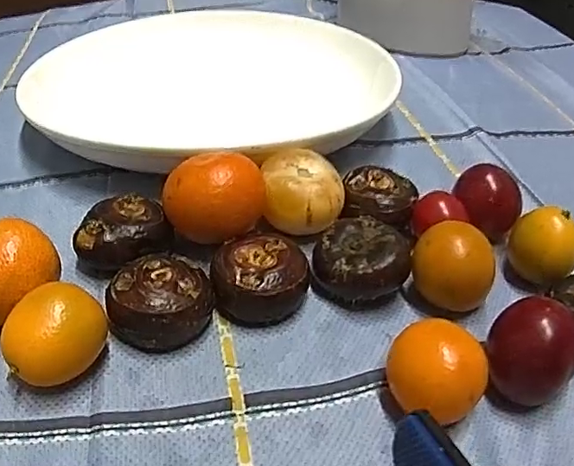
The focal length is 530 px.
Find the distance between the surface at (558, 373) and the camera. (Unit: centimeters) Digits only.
17.5

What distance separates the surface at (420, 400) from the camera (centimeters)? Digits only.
16.6

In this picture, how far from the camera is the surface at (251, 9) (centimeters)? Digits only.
55.7

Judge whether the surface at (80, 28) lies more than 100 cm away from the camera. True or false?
False

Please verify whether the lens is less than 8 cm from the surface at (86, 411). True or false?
False

